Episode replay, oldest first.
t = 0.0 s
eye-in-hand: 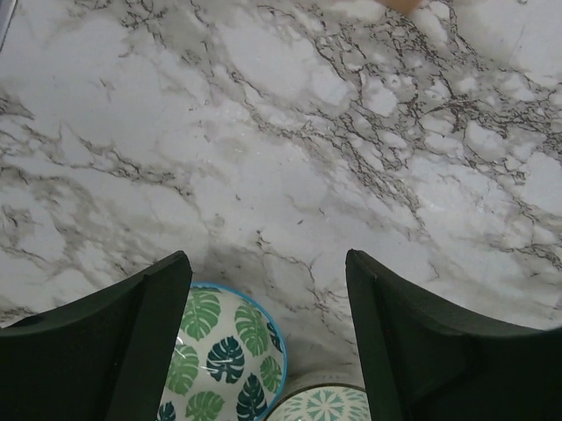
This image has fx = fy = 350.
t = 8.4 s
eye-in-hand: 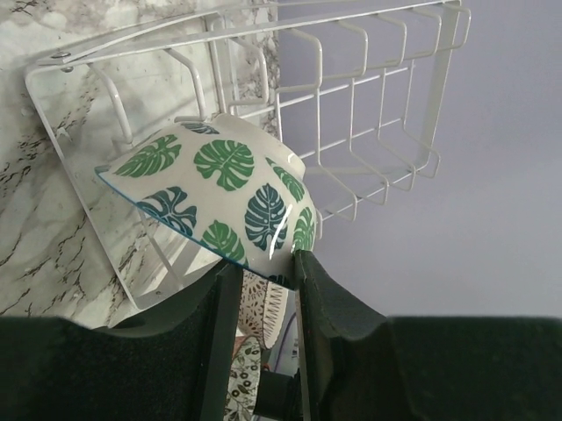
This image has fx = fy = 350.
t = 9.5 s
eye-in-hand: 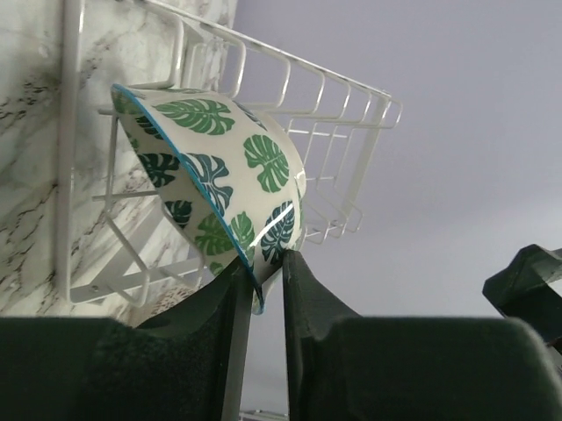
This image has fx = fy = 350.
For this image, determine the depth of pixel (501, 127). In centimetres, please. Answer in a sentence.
That's 57.7 cm.
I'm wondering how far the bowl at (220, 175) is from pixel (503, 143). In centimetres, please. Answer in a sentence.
They're about 62.6 cm apart.
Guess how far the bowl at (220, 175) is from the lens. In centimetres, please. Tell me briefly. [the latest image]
11.6 cm, roughly.
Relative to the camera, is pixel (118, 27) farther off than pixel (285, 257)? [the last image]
yes
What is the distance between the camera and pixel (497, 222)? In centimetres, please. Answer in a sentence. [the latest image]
It's 62.9 cm away.
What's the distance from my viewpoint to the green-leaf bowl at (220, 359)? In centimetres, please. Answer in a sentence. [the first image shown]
The depth is 29.3 cm.
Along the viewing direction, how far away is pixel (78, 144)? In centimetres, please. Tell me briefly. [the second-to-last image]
Roughly 18.0 cm.
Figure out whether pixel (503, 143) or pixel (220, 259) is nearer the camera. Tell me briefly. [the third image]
Pixel (220, 259), I think.
